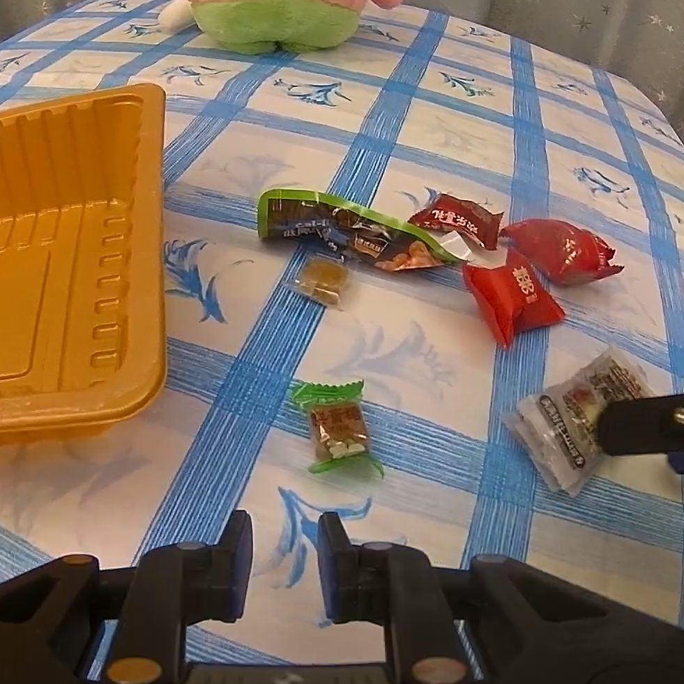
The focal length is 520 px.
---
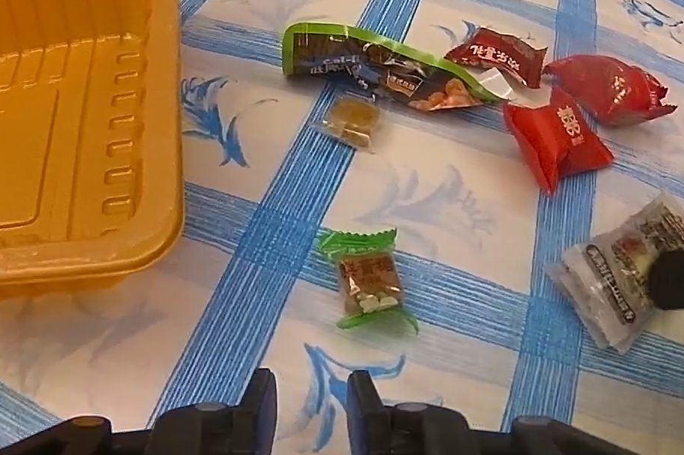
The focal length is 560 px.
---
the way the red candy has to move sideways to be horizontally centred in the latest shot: left.
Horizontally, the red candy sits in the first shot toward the right.
